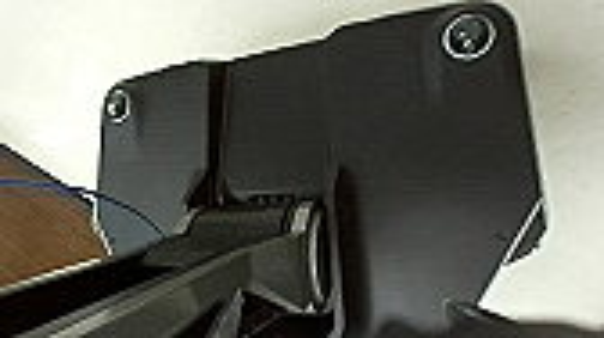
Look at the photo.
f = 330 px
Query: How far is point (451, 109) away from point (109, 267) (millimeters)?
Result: I'd say 392 mm.
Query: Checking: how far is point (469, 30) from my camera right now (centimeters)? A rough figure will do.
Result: Roughly 39 cm from the viewpoint.
